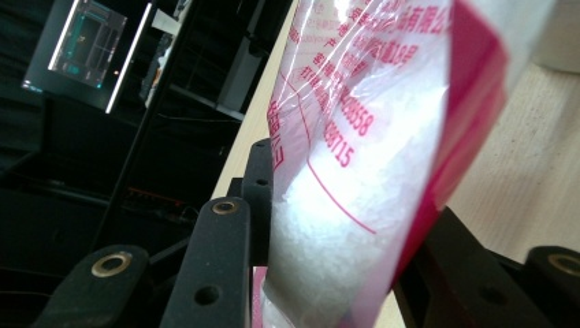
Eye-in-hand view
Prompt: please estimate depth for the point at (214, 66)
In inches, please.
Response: About 70.1 in.

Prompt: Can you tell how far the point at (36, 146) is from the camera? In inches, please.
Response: 76.8 in, roughly.

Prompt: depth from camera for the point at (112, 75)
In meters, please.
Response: 1.664 m from the camera.

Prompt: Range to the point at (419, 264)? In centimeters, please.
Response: 6.4 cm.

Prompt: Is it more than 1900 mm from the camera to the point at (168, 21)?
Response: no

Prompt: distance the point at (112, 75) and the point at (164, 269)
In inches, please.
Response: The distance is about 76.4 in.

